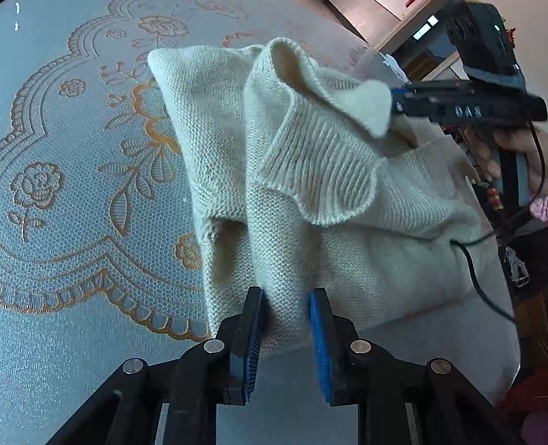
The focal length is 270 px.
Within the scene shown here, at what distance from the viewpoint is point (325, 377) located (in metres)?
0.07

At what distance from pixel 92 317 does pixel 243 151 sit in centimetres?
11.1

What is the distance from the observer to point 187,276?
11.9 centimetres

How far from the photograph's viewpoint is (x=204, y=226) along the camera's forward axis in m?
0.12

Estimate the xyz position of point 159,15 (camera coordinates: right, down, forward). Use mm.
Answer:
(-134, -235, 217)

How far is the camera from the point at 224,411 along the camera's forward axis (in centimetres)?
10.0

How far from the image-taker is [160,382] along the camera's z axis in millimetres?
64

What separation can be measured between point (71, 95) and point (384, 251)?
9.08 inches

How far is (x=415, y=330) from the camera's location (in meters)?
0.19

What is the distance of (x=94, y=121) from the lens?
0.405 ft

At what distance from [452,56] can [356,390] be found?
4396 millimetres

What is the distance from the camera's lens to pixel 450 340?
21.2 cm

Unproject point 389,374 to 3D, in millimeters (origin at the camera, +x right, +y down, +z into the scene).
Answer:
(32, 43, 62)

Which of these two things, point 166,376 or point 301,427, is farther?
point 301,427

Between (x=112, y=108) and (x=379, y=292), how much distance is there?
0.20m

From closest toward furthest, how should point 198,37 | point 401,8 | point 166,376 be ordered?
1. point 166,376
2. point 198,37
3. point 401,8

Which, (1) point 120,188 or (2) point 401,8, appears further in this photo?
(2) point 401,8
